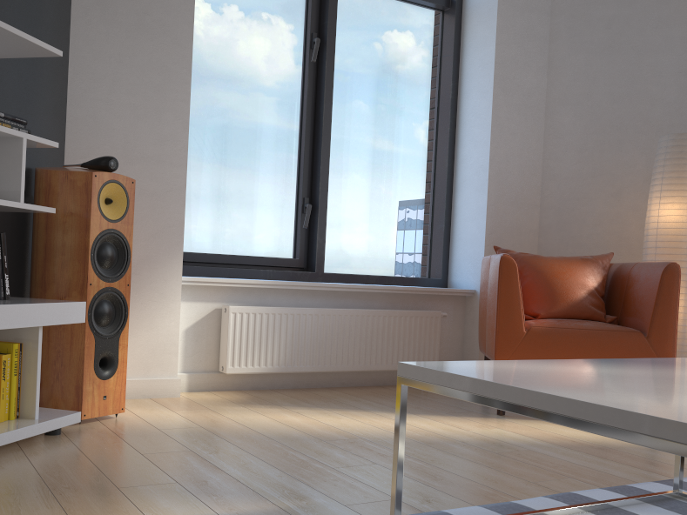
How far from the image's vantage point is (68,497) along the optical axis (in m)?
2.08

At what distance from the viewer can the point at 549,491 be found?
2.42 metres

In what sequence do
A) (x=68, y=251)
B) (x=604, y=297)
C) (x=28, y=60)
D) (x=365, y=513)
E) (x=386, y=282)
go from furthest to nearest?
(x=386, y=282)
(x=604, y=297)
(x=28, y=60)
(x=68, y=251)
(x=365, y=513)

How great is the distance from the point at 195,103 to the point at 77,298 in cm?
169

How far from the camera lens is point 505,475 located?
2597 mm

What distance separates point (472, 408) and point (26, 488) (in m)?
2.39

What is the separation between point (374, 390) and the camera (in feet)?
14.5

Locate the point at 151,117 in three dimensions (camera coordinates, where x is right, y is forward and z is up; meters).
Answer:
(-0.93, 3.74, 0.68)

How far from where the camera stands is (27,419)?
2.69m

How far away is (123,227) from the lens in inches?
125

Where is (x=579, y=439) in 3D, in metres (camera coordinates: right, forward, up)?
(1.00, 3.28, -0.78)

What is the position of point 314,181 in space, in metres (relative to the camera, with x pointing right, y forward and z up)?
(-0.17, 4.67, 0.46)

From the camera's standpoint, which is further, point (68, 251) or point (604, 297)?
point (604, 297)

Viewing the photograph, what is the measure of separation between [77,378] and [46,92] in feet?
4.22

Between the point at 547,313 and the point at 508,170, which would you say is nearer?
the point at 547,313

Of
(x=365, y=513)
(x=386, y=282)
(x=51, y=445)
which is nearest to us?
(x=365, y=513)

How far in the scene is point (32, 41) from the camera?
9.14ft

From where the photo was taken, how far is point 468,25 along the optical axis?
5.10 m

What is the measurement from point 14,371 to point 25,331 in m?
0.14

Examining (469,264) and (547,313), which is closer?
(547,313)

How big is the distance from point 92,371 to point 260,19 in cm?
243

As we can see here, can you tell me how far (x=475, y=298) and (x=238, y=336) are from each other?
1632 millimetres

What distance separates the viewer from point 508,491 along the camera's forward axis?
240 cm
